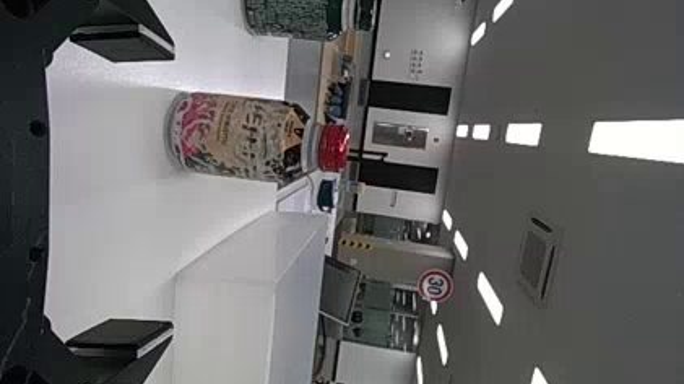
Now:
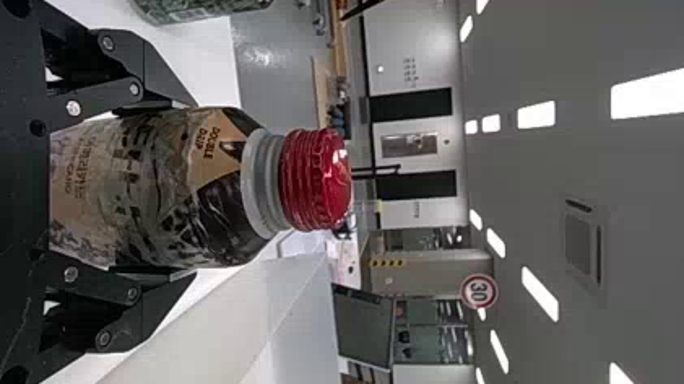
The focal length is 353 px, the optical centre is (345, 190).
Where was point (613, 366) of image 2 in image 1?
[536, 371]
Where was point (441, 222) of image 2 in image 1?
[414, 215]
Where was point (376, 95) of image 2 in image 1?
[378, 79]
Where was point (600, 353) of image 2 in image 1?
[528, 358]
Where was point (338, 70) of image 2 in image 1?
[347, 49]
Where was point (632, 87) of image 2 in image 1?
[614, 126]
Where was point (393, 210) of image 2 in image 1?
[372, 195]
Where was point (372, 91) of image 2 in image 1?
[375, 75]
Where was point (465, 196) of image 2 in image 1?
[442, 195]
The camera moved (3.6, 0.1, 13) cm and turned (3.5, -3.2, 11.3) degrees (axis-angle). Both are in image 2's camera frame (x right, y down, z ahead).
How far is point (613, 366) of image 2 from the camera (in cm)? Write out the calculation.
Same point in image 1: (536, 371)
Lens distortion: small
With the camera's turn undone = (536, 371) rotated by (-3.5, 3.2, -11.3) degrees = (605, 360)
Disparity in x = 605 - 613 = -8 px, too small to triangulate
Depth ~ 299.3 cm
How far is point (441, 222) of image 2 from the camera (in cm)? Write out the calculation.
Same point in image 1: (414, 215)
Lens distortion: small
With the camera's turn undone = (414, 215) rotated by (-3.5, 3.2, -11.3) degrees = (441, 221)
Disparity in y = 221 - 222 = -1 px, too small to triangulate
Depth ~ 738.4 cm
